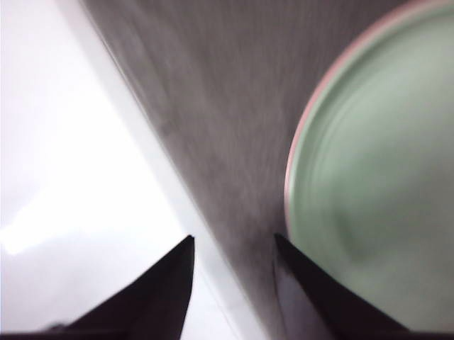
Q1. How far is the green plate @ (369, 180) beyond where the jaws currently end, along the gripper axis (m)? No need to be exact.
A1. Estimated 0.08m.

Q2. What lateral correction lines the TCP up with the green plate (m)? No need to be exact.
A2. Just about 0.09m right.

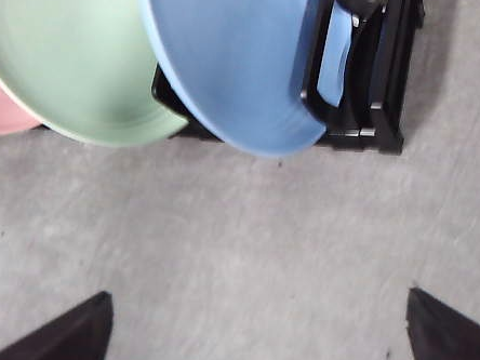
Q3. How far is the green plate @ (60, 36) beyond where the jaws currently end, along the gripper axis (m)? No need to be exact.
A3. Estimated 0.29m.

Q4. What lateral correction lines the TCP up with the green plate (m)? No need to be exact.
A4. Just about 0.15m left.

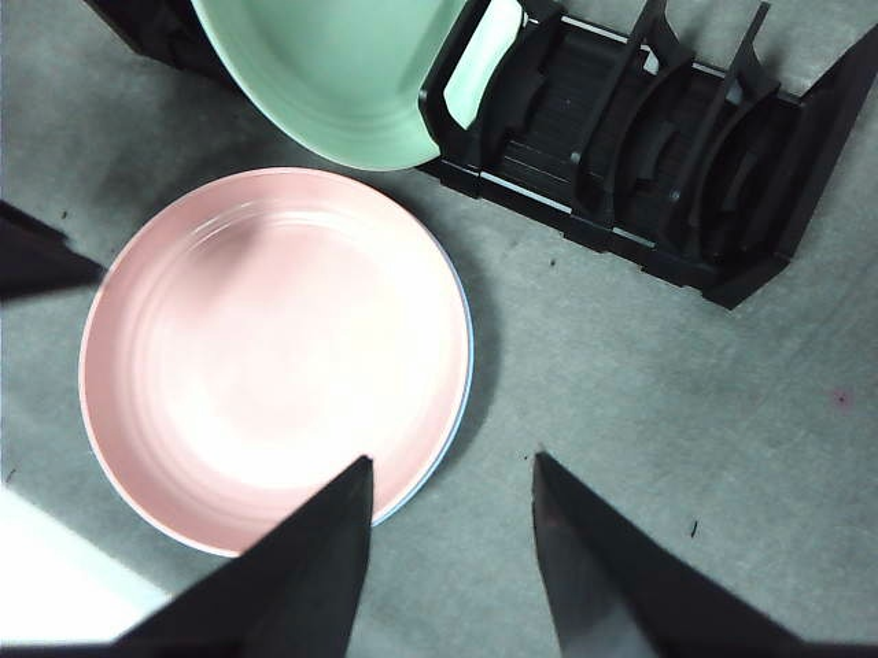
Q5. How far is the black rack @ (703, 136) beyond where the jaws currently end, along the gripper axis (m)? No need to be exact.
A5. Estimated 0.18m.

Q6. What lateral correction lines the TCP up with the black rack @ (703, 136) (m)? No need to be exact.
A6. Just about 0.11m right.

